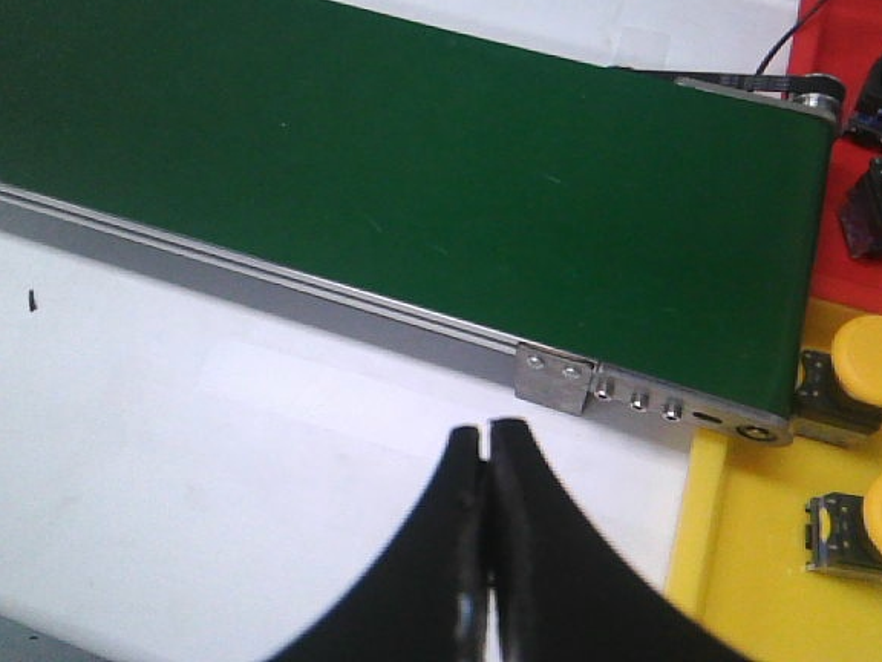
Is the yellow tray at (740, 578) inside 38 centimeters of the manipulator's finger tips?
yep
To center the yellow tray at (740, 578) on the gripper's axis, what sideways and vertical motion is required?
right 10.9 centimeters, then down 17.0 centimeters
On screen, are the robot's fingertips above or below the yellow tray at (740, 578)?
above
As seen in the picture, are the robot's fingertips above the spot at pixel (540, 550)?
yep
